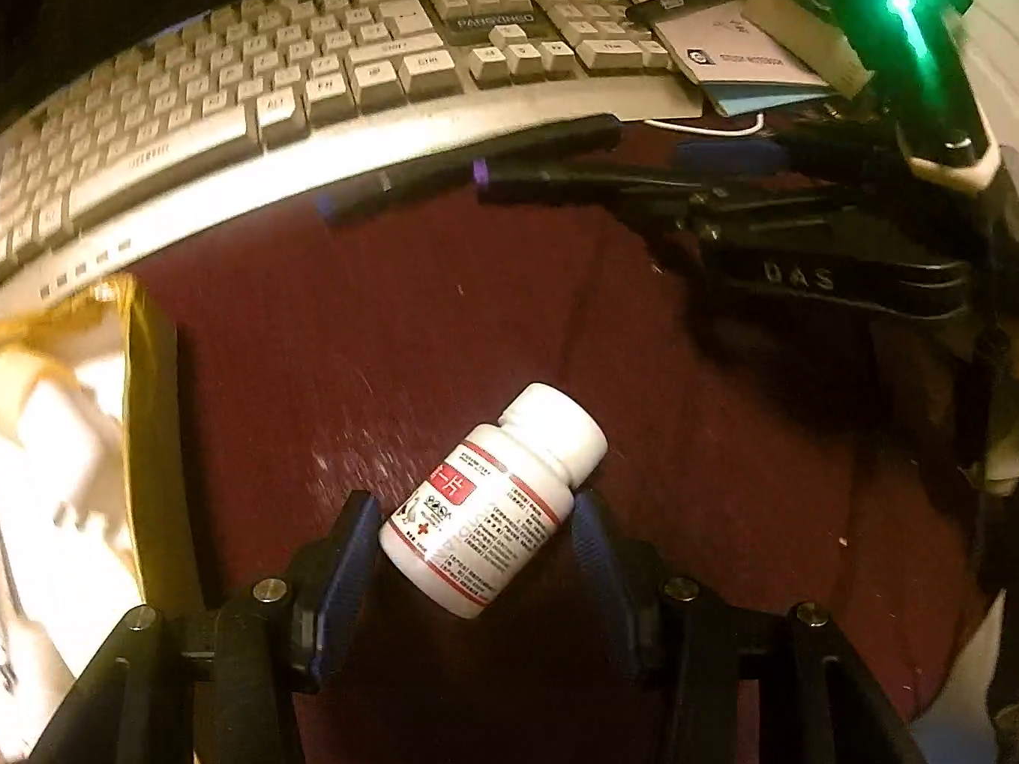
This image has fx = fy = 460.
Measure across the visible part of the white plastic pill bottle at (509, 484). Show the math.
Real size ≈ 5.6 cm
Edges: (415, 586), (582, 408)
Size in pixels = √((582 − 415)² + (586 − 408)²) = 244 px
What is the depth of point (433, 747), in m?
0.110
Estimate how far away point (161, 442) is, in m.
0.122
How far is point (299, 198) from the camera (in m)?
0.177
